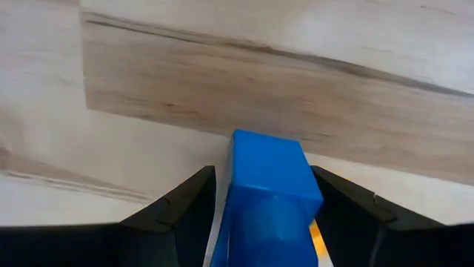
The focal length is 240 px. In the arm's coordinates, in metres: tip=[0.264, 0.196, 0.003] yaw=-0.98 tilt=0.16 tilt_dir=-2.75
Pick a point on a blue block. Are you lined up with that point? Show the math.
Blue block: pixel (274, 201)
Spot straight below the gripper: (263, 157)
Error right in the image ≈ 0.002 m
Error up in the image ≈ 0.012 m (as if seen from straight overhead; perspective puts the point's pixel below the landing spot)
Image right, in the arm's axes = (cos(yaw), sin(yaw)) = (cos(-0.98), sin(-0.98)) = (0.557, -0.830)
Image up, in the arm's axes = (-sin(yaw), cos(yaw)) = (0.830, 0.557)
Move = error right * image right + error up * image up = 0.002 * (0.557, -0.830) + 0.012 * (0.830, 0.557) = (0.011, 0.005) m
Goal = tip + move = (0.264, 0.196) + (0.011, 0.005) = (0.275, 0.201) m
Distance to move = sqrt(0.011^2 + 0.005^2) = 0.012 m
Lined up (within 0.02 m)? 0.012 < 0.02, so yes
